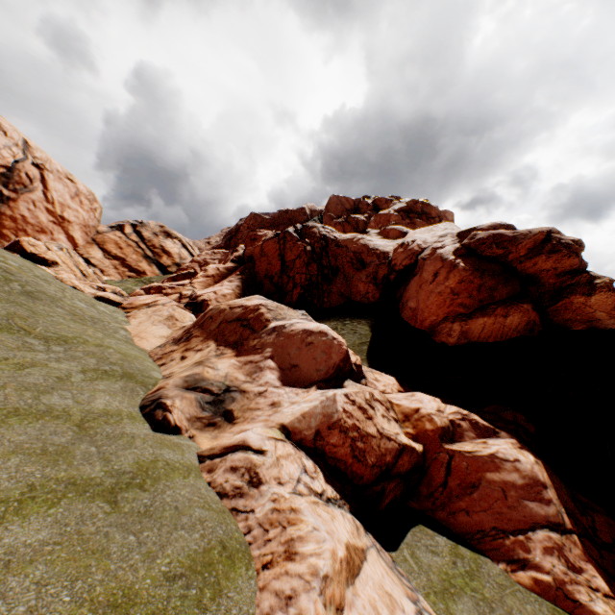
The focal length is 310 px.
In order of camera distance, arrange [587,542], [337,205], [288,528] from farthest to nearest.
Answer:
1. [337,205]
2. [587,542]
3. [288,528]

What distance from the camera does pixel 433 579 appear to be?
10266mm

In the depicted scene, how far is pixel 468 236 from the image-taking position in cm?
2653

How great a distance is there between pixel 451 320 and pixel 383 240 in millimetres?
20439

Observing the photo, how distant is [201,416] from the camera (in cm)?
1247

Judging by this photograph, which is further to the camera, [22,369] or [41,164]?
[41,164]

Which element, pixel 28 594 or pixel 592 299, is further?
pixel 592 299

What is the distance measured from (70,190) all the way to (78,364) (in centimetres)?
4625

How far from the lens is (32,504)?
645cm

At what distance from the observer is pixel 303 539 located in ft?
23.9

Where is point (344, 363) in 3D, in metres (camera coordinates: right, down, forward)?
(1.83, 2.78, 15.21)

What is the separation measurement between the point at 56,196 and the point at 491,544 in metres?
57.8

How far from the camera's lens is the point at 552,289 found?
22812 millimetres

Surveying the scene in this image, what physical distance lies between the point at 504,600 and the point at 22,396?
16.6m

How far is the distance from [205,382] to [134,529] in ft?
24.1

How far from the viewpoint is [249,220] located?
72.2 meters

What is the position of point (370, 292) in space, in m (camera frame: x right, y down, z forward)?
(7.06, -1.67, 34.50)

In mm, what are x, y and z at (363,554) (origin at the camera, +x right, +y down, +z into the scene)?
(1568, 6903, 8578)

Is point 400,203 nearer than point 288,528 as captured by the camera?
No

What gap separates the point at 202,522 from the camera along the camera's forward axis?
295 inches

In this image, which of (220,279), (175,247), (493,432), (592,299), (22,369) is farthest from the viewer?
(175,247)

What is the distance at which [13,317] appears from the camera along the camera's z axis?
13492 mm

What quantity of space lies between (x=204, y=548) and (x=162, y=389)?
7.15 meters
